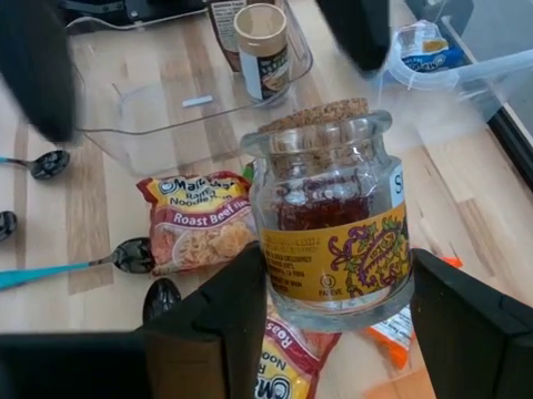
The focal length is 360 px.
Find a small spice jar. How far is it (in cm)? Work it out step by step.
Position in the image: (329, 208)
Edges: (315, 125), (352, 328)
Apparent size = sqrt((352 - 315)**2 + (328 - 125)**2) = 206 px
Physical size ~ 5.0 cm
Depth = focal length * physical size / apparent size = 360 * 5.0 / 206 = 8.7 cm
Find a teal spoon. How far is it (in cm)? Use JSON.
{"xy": [131, 256], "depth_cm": 37.5}
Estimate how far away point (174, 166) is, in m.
0.444
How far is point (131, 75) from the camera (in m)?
0.512
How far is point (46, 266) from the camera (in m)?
0.389
